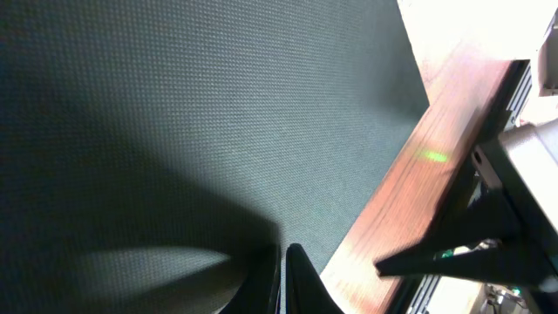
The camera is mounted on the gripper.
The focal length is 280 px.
(1) How far does the camera sit from pixel (x=421, y=180), in m? Just the number.
Solution: 0.324
(2) how much further back is pixel (x=526, y=31) compared to pixel (x=474, y=71)
I need it in m. Just the number.
Solution: 0.088
(3) Depth reading at pixel (x=173, y=262), in m? Just the number.
Solution: 0.084
(4) How much distance separates the camera from pixel (x=47, y=289), in m? Just the number.
Solution: 0.066
(5) Of pixel (x=440, y=290) and pixel (x=127, y=174), which has the smaller depth?
Solution: pixel (x=127, y=174)
